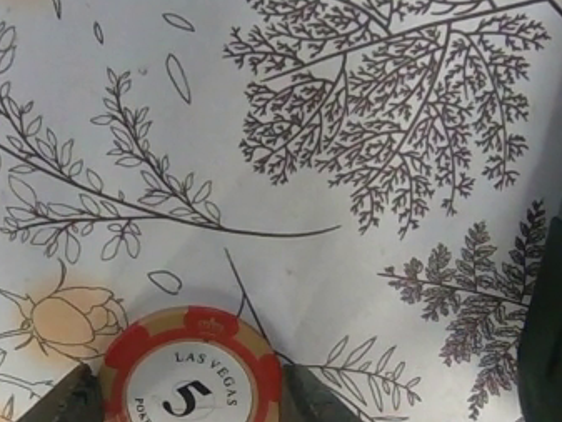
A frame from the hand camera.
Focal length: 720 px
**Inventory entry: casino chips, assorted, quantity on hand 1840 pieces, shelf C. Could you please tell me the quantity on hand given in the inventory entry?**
The quantity on hand is 1840 pieces.

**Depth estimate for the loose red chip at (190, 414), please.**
About 15 centimetres

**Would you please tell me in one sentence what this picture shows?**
A red and tan Las Vegas poker chip marked with a 5 sits at the bottom of the view, against a pale surface decorated with line drawings of leaves, branches and a flower, with dark gripper parts at the edges.

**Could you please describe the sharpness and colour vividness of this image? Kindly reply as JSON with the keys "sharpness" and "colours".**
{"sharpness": "slightly soft", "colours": "muted"}

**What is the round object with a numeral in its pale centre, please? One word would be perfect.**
Chip

